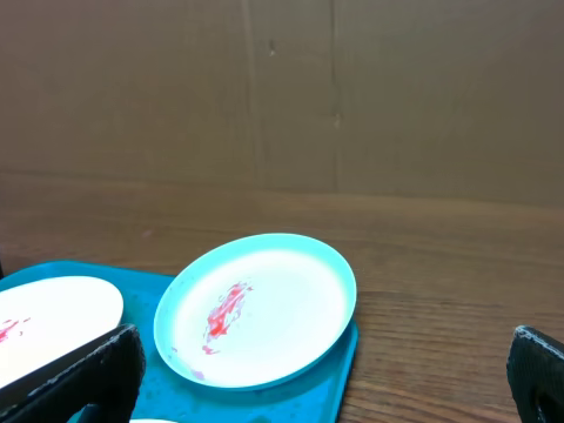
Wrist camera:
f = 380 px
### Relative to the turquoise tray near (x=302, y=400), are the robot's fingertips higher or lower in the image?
Higher.

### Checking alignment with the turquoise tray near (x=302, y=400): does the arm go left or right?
Left.

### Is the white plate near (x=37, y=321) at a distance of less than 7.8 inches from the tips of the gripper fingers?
No.

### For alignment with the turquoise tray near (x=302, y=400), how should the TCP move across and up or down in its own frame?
17 millimeters to the left, then 178 millimeters down.

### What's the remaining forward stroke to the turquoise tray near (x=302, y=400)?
129 millimeters.

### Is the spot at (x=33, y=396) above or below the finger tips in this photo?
Below.

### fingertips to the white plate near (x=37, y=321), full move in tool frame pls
291 millimeters to the left, then 189 millimeters down, then 225 millimeters forward.

